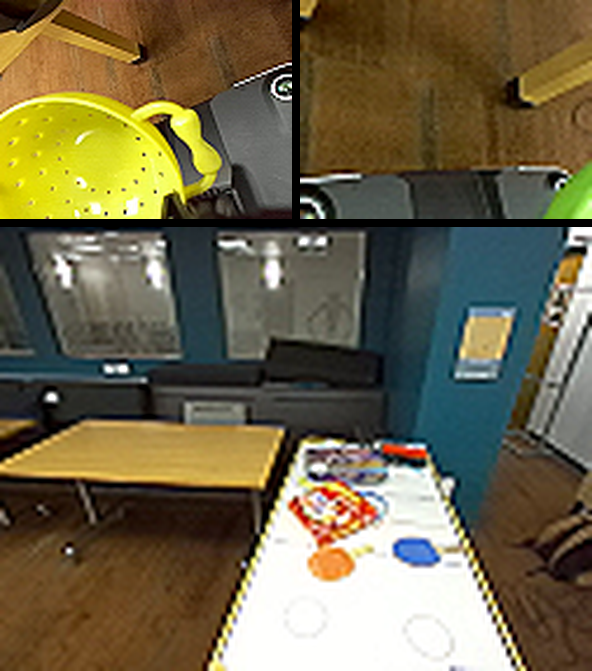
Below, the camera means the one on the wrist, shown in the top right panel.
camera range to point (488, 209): 71 centimeters.
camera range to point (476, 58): 117 centimeters.
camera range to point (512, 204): 69 centimeters.
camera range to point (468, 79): 112 centimeters.
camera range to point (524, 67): 128 centimeters.
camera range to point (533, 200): 73 centimeters.
